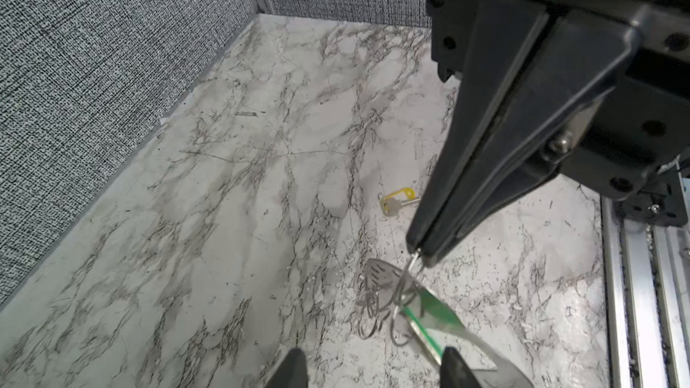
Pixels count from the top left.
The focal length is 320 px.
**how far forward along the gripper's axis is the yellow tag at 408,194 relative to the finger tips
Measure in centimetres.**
32.6 cm.

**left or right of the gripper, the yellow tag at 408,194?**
Right.

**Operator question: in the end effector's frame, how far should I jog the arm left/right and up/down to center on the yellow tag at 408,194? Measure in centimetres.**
Right: 6.0 cm, down: 12.4 cm.

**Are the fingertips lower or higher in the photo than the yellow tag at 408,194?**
Lower.

